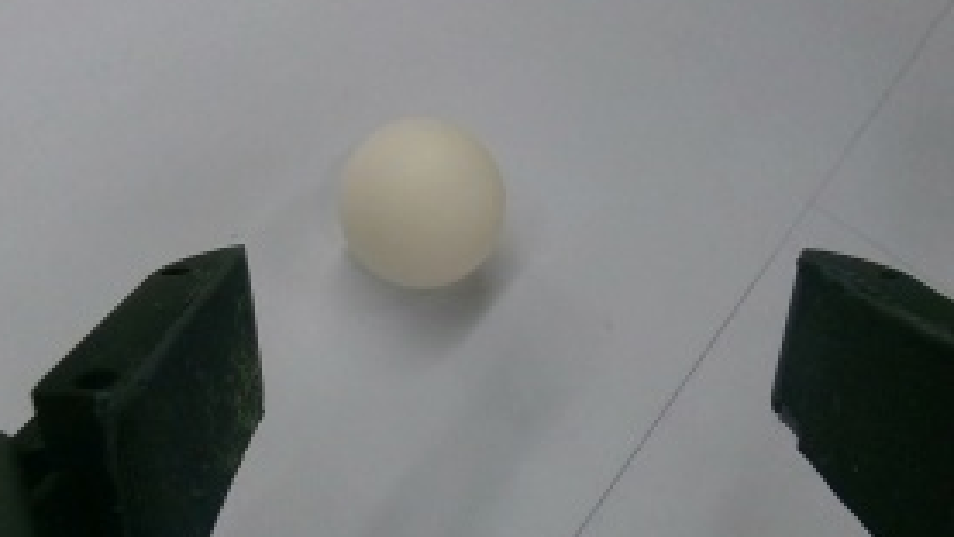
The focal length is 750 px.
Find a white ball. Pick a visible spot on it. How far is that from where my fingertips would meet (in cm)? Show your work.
Where the fingertips would meet: at (504, 329), depth ≈ 10.8 cm
White ball: at (425, 197), depth ≈ 16.4 cm
Forward = object depth - fingertip depth = 16.4 - 10.8 = 5.6 cm
Right of the fingertips ≈ -1.5 cm
Down from the fingertips ≈ -3.1 cm
Straight-line distance = √(forward² + right² + down²) = √(5.6² + (-1.5)² + (-3.1)²) = 6.6 cm
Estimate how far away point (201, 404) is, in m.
0.090
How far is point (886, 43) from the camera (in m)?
0.258
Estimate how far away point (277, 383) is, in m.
0.176
